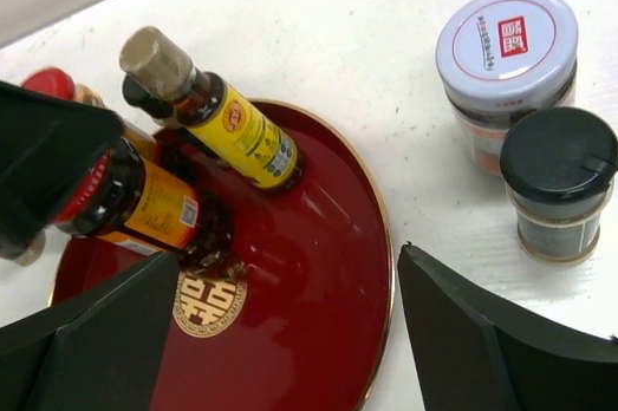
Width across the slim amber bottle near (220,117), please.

It's about 3.6 centimeters across.

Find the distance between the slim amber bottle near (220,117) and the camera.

Roughly 27.0 centimeters from the viewpoint.

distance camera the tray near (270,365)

It's 30.6 centimeters away.

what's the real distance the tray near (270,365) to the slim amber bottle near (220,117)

It's about 16.3 centimeters.

